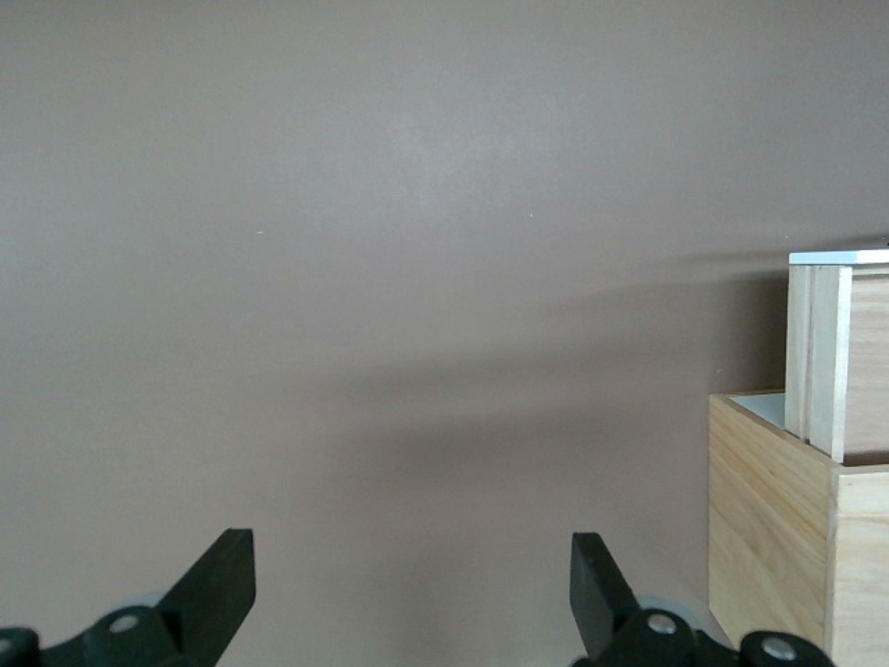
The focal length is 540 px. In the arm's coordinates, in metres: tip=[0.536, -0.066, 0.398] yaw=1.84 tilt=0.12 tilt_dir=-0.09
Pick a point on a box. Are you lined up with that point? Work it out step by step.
Box: pixel (798, 517)
Spot straight below the gripper: (455, 321)
Gap right in the picture ≈ 0.270 m
Gap up in the picture ≈ -0.131 m
Picture right, in the arm's axes = (cos(yaw), sin(yaw)) = (cos(1.84), sin(1.84)) = (-0.266, 0.964)
Picture up, in the arm's axes = (-sin(yaw), cos(yaw)) = (-0.964, -0.266)
Move = gap right × picture right + gap up × picture up = 0.270 × (-0.266, 0.964) + (-0.131) × (-0.964, -0.266) = (0.054, 0.295) m
New position = tip + move = (0.536, -0.066) + (0.054, 0.295) = (0.590, 0.229) m
Length of the move = √(0.054² + 0.295²) = 0.300 m
Lined up (within 0.02 m)? 0.300 ≥ 0.02, so no
